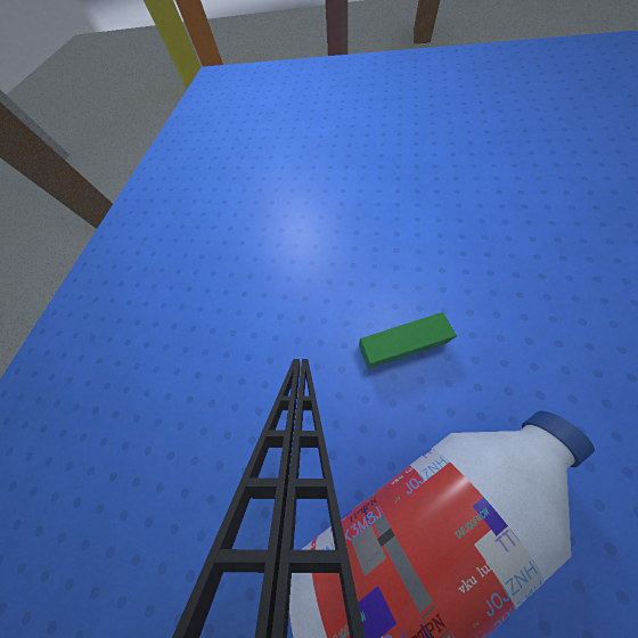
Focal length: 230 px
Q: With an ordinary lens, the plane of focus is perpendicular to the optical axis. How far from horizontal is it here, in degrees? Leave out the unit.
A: 23
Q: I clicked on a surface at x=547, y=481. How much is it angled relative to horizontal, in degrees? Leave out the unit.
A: 30
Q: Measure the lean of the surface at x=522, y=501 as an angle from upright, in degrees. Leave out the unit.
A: 81
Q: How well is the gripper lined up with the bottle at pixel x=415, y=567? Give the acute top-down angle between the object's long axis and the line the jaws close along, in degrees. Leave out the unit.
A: 33
